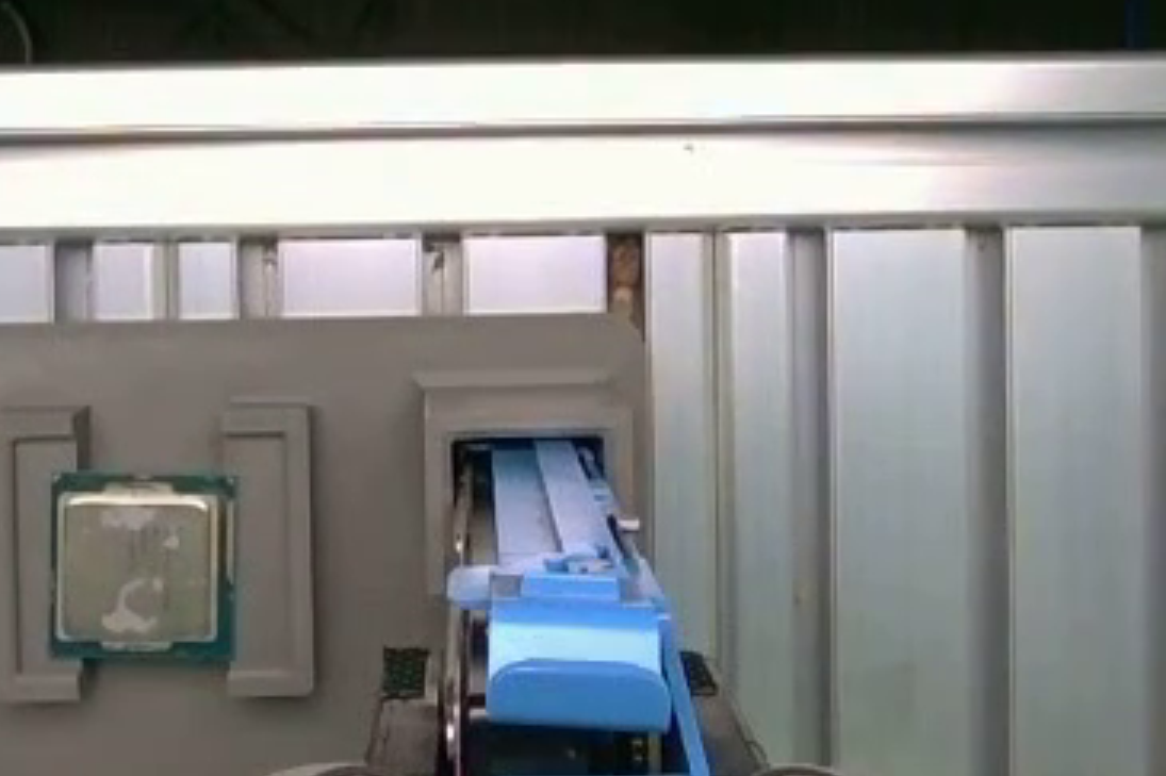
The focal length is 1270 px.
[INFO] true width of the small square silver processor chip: 1.4 inches
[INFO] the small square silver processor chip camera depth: 9.9 inches
